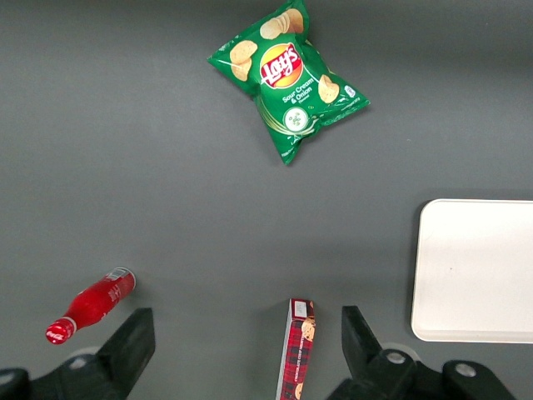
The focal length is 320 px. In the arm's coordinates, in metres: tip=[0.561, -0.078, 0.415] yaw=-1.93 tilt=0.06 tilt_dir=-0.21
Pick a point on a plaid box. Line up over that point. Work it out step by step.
Plaid box: pixel (297, 349)
Going straight down, the gripper lands at: (262, 208)
Error right in the picture ≈ 0.054 m
Error up in the picture ≈ -0.217 m
Picture right, in the arm's axes = (cos(yaw), sin(yaw)) = (cos(-1.93), sin(-1.93)) = (-0.352, -0.936)
Picture up, in the arm's axes = (-sin(yaw), cos(yaw)) = (0.936, -0.352)
Move = error right · picture right + error up · picture up = 0.054 · (-0.352, -0.936) + (-0.217) · (0.936, -0.352) = (-0.222, 0.026) m
Target = tip + move = (0.561, -0.078) + (-0.222, 0.026) = (0.339, -0.052) m
Distance to move = √((-0.222)² + 0.026²) = 0.224 m
Lined up to begin with (within 0.02 m)? 0.224 ≥ 0.02, so no
